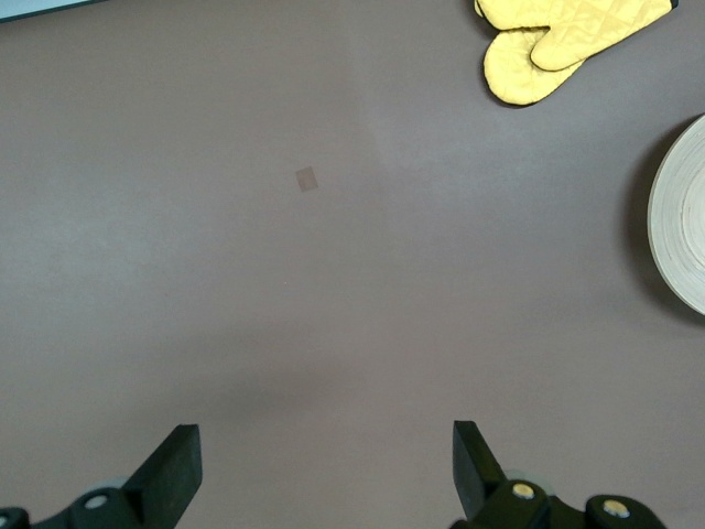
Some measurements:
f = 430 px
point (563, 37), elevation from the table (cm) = 2.7
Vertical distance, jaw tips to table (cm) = 42.2
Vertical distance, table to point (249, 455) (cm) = 0.0
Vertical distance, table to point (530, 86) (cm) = 1.6
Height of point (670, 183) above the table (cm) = 4.0
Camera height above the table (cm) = 58.0
